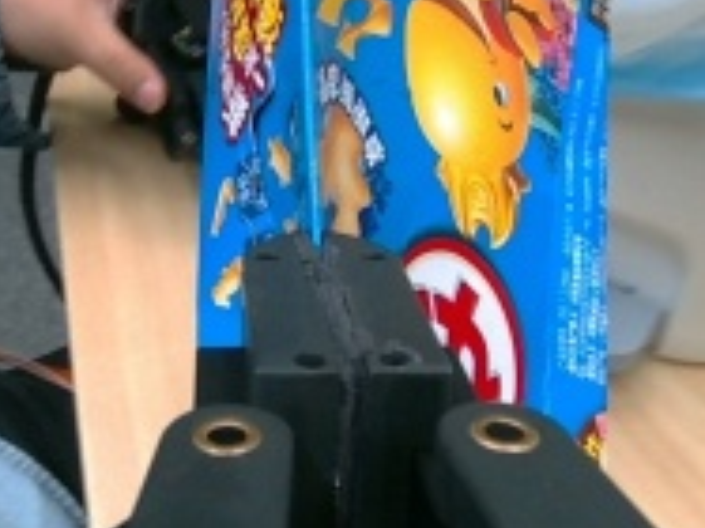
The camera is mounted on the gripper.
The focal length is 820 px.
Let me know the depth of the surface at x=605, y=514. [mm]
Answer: That's 66 mm.
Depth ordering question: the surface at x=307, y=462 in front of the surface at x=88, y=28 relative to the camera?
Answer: Yep.
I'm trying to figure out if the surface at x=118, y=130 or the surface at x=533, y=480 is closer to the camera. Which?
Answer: It's the surface at x=533, y=480.
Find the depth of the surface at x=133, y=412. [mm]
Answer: 339 mm or so.
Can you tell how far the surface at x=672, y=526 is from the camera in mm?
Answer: 313 mm.
